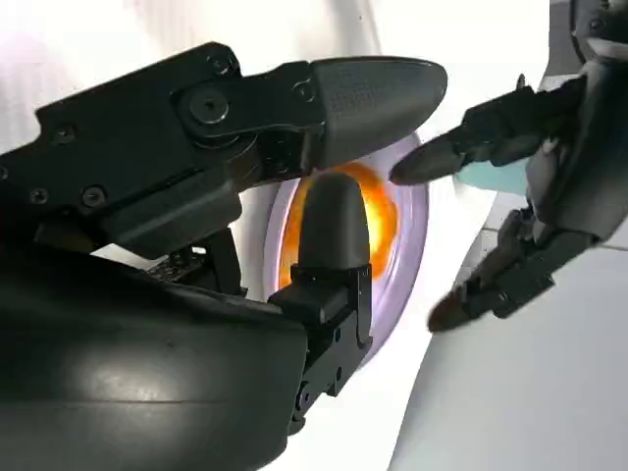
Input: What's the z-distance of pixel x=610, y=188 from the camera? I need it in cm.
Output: 16.3cm
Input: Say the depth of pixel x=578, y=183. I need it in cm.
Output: 16.7cm
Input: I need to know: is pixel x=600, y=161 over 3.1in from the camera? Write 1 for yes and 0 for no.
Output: 1
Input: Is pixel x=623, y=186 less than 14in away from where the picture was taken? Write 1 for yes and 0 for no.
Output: 1
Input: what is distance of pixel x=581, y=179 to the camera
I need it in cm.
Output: 16.6cm
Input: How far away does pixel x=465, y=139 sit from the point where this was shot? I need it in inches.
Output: 7.8in
